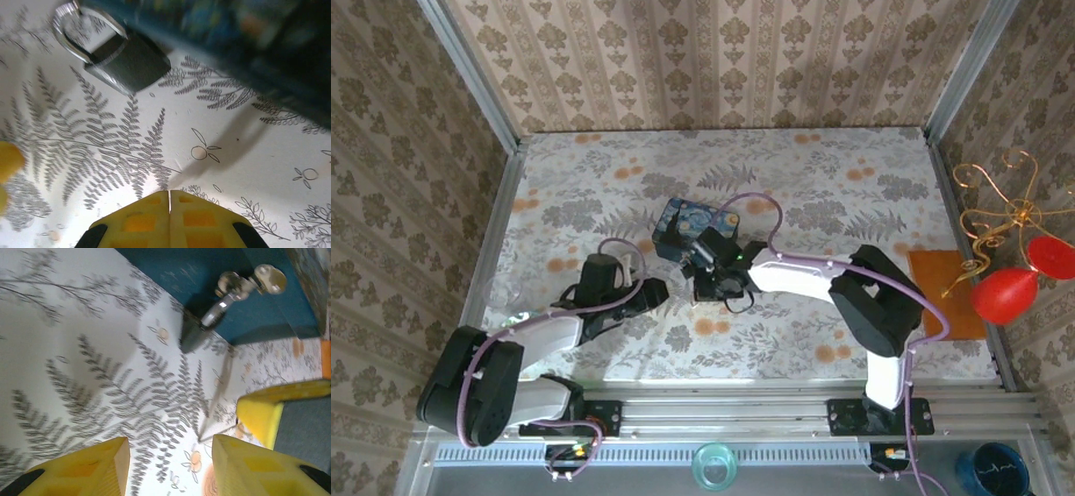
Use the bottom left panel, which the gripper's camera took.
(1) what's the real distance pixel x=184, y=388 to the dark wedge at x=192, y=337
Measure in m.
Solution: It comes to 0.041 m.
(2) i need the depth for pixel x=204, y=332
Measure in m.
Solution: I'd estimate 0.126 m.
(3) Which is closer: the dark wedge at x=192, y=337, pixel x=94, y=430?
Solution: The nearer one is pixel x=94, y=430.
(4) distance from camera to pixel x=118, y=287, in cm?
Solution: That's 11.7 cm.
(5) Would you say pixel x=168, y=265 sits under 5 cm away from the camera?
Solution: No.
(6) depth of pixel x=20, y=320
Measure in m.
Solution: About 0.084 m from the camera.
